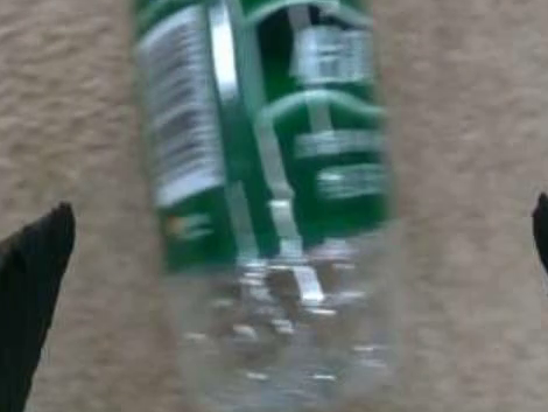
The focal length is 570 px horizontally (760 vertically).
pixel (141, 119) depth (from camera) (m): 0.17
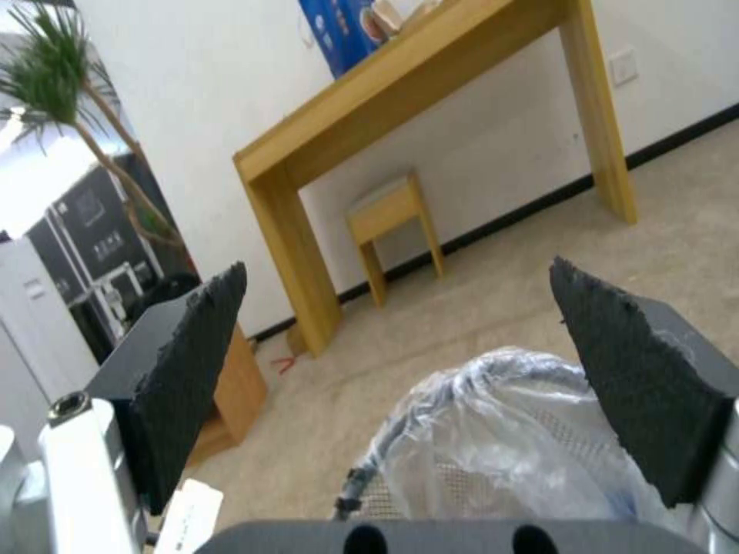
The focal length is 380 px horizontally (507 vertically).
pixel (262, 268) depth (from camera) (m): 2.18
